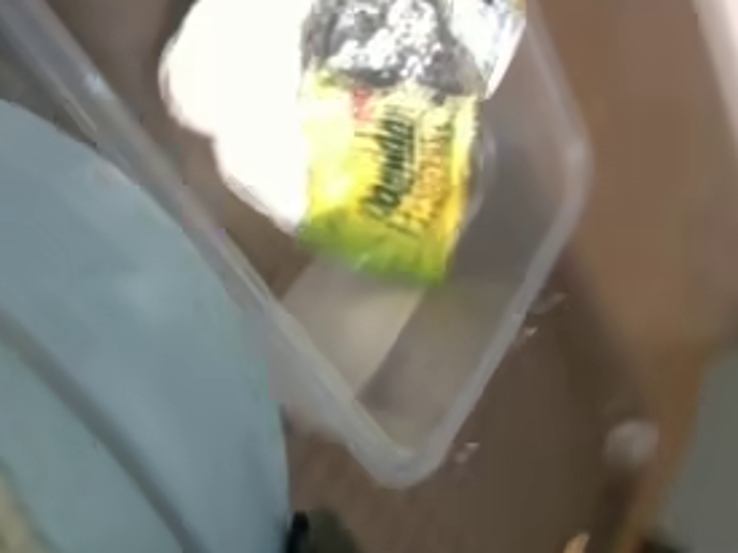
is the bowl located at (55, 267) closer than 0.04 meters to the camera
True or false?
false
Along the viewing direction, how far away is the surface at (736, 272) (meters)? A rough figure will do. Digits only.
0.70
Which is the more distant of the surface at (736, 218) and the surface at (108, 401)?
surface at (736, 218)
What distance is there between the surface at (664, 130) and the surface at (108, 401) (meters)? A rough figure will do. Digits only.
0.57
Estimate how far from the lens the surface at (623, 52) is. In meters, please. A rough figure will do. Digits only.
0.53
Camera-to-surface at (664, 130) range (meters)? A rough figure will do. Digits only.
0.59
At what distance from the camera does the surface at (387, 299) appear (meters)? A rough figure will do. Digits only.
0.30
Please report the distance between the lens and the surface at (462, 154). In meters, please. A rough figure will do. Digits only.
0.28
